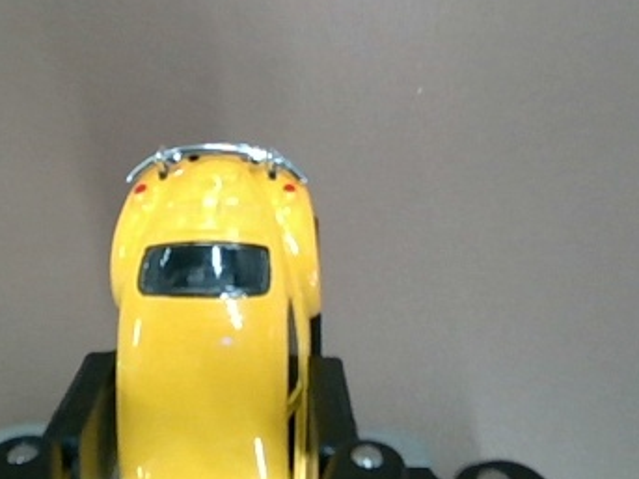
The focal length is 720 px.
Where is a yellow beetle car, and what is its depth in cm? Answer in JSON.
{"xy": [217, 235], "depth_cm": 14.8}
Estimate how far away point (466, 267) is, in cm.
25.9
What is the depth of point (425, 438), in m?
0.259
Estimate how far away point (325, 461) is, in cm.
12.0
